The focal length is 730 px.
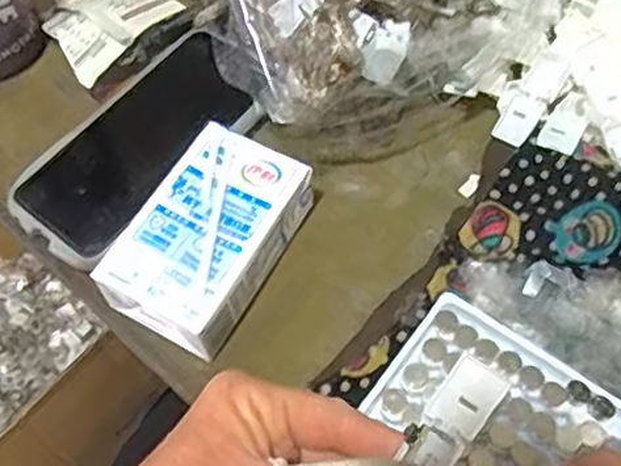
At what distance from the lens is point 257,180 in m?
0.379

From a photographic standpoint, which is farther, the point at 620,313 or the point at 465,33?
the point at 465,33

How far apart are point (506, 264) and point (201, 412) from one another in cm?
18.9

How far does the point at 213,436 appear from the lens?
0.262m

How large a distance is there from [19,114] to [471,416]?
34.1 cm

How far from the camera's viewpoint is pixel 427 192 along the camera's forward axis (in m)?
0.422

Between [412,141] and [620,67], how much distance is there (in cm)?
11.9

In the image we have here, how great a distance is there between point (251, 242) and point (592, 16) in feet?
0.786

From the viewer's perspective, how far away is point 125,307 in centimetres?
37.5

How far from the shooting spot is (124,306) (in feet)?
1.220

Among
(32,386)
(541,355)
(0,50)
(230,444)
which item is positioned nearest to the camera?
(230,444)

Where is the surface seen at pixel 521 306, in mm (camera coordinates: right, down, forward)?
(107, 37, 375)

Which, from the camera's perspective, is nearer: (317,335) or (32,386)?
(317,335)

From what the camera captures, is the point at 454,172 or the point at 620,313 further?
the point at 454,172

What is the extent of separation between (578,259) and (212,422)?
0.674 feet

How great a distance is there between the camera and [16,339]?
3.101 feet

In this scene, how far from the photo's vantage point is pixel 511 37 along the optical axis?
0.427 m

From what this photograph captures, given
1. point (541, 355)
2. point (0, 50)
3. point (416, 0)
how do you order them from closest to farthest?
point (541, 355) < point (416, 0) < point (0, 50)

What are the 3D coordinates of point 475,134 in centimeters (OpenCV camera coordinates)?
(10.0, -5.9, 44.2)

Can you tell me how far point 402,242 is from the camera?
1.324ft

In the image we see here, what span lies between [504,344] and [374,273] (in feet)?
0.261

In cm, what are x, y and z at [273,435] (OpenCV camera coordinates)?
(-1.4, 7.5, 27.2)

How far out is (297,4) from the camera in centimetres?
39.7
